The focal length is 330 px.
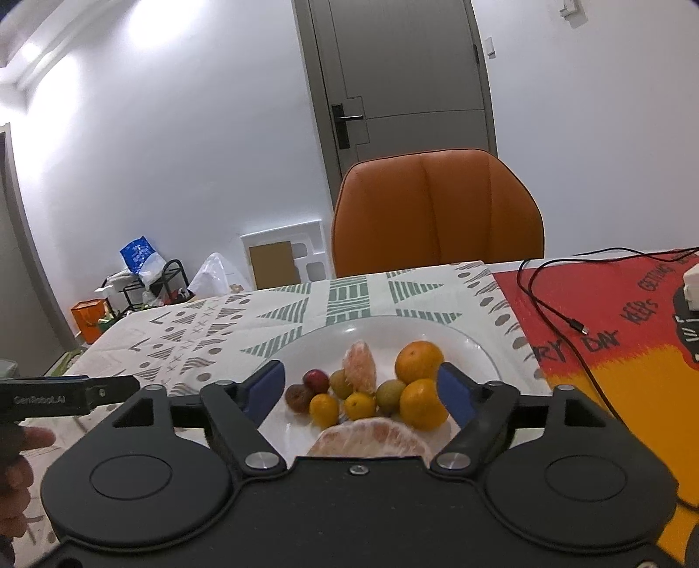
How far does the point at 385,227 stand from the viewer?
686mm

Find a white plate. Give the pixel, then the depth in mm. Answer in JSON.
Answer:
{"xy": [476, 350], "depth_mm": 252}

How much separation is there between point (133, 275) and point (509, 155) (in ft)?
7.261

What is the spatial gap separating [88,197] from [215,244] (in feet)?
3.628

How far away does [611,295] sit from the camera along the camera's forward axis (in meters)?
0.339

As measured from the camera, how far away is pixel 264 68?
133.0 cm

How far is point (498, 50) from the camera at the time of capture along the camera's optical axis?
42.24 inches

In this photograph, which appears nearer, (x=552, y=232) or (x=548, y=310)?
(x=548, y=310)

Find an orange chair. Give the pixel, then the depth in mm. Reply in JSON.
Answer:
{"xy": [437, 214], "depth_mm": 717}

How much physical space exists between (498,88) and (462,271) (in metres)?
1.312

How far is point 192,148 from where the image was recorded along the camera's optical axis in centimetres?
151.1

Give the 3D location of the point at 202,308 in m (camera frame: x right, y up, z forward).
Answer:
(-0.263, -0.033, 0.504)

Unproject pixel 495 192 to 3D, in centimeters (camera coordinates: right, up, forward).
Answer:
(30.7, 21.7, 67.1)

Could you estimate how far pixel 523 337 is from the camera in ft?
0.910

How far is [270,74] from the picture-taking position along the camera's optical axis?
134.9 centimetres

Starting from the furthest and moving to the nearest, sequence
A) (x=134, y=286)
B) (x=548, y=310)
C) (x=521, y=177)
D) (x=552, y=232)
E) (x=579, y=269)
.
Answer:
1. (x=134, y=286)
2. (x=521, y=177)
3. (x=552, y=232)
4. (x=579, y=269)
5. (x=548, y=310)

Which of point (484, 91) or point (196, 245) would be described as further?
point (196, 245)

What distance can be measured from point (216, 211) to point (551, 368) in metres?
1.792

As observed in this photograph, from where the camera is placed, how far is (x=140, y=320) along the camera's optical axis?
511 millimetres

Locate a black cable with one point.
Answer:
[575, 324]
